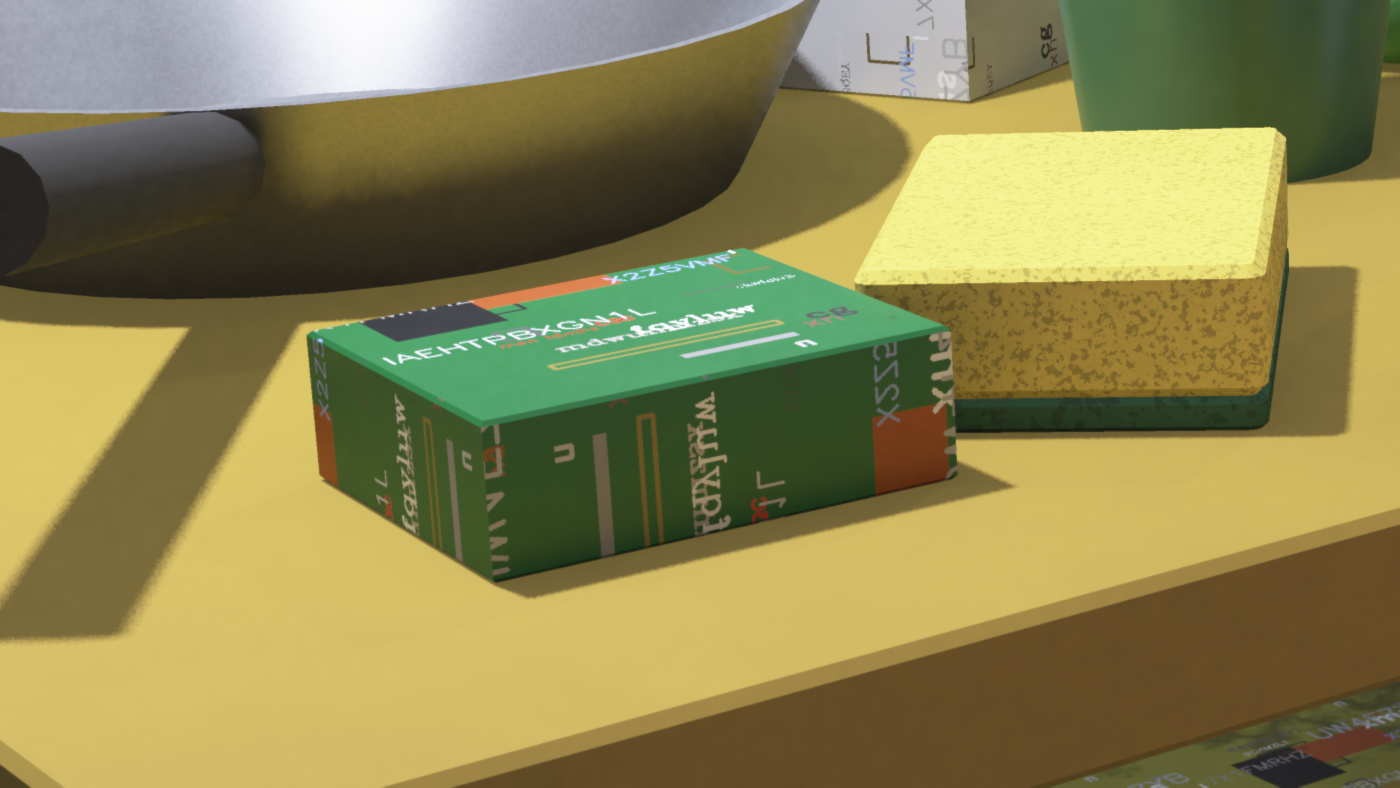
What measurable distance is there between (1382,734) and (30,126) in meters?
1.647

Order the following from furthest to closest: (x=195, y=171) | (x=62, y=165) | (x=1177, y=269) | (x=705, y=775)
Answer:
(x=195, y=171) > (x=1177, y=269) > (x=62, y=165) > (x=705, y=775)

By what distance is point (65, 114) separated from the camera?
2.619 feet

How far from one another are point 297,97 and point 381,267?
18.9 centimetres

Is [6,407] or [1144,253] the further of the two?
[6,407]

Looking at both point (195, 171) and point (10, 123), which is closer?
point (195, 171)

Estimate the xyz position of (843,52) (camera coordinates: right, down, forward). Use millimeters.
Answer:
(35, -84, 981)

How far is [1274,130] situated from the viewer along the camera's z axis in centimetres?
78.3

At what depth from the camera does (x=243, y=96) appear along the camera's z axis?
3.292ft

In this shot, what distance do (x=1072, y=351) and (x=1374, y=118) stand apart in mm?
215

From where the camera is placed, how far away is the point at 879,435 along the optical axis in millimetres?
667

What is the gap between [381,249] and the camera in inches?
32.34

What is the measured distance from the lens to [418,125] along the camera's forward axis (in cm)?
80.1

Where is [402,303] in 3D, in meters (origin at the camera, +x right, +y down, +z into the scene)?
(-0.061, -0.019, 0.815)

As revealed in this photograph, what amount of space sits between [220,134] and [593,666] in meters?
0.207

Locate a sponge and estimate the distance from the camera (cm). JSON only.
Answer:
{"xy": [1097, 275], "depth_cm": 68.9}

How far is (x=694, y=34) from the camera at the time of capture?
0.964m

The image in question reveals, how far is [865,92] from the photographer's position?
3.217ft
